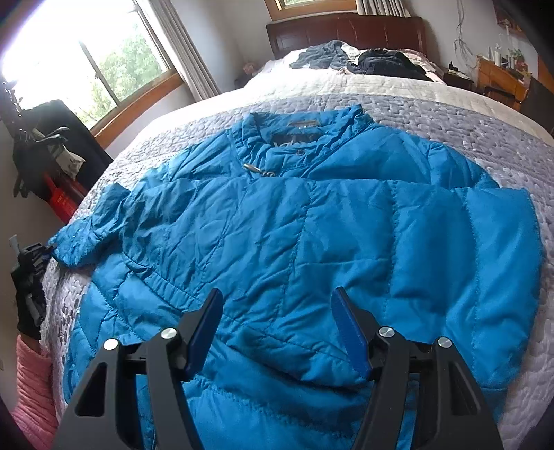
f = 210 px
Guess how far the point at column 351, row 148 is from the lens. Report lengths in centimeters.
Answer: Approximately 18.6 centimeters.
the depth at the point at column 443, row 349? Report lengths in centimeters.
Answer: The point at column 443, row 349 sits about 5.4 centimeters away.
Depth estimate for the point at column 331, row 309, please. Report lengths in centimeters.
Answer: It's roughly 11.7 centimeters from the lens.
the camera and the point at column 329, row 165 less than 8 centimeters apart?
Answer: no
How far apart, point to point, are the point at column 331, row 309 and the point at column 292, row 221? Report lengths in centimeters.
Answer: approx 7.0 centimeters
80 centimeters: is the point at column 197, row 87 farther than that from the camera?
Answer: yes
